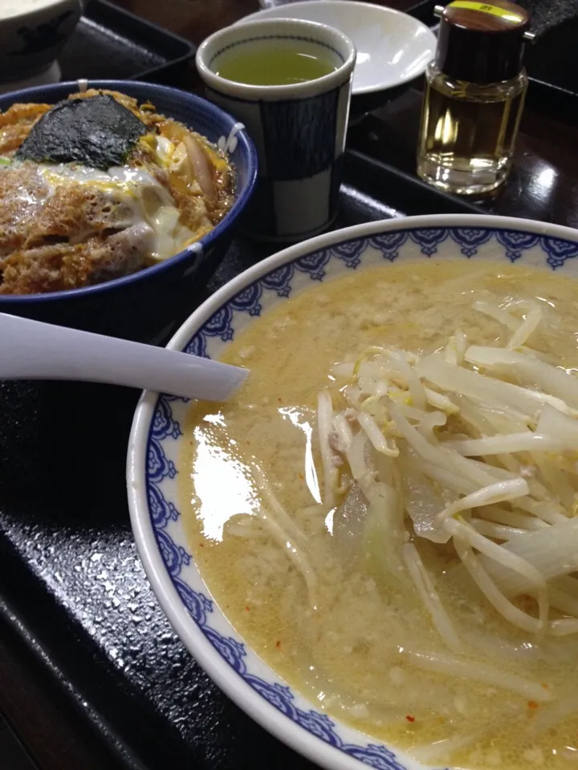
Compute the depth of the nori seaweed sheet in camera coordinates. (in m) Round it. Tell me briefly. Answer: Estimated at 0.41 metres.
From where this photo was taken, how far away is the green tea, in m? Round it. Tell me briefly. Answer: Approximately 0.49 metres.
Give me the longest visible dimension of the green tea. (in m) Round it. Tell me briefly. Answer: 0.06 metres.
